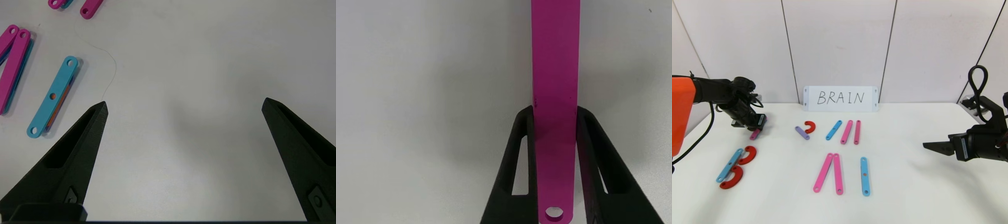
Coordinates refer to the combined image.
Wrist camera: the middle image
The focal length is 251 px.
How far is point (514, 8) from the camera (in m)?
0.115
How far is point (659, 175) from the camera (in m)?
0.135
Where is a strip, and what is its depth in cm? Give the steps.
Position in the image: (556, 57)
Edge pixels: (533, 107), (577, 107)
Size in pixels = 577 - 533 = 44 px
True size ≈ 1.9 cm
Depth = focal length * true size / size in pixels = 251 * 1.9 / 44 = 10.8 cm
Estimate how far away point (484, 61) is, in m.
0.122
